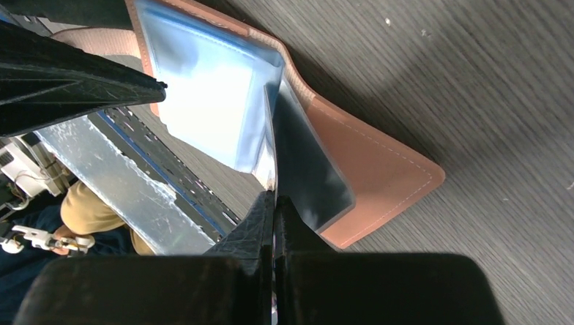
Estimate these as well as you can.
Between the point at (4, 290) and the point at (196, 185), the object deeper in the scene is the point at (4, 290).
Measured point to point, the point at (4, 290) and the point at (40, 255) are 11.8 centimetres apart.
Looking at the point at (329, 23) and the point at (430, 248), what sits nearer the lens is the point at (329, 23).
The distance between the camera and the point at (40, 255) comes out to 92.9 centimetres.
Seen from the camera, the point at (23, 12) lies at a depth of 14.5 centimetres.
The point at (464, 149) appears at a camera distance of 11.5 centimetres.
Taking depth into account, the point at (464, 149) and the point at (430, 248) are 6.8 centimetres apart.
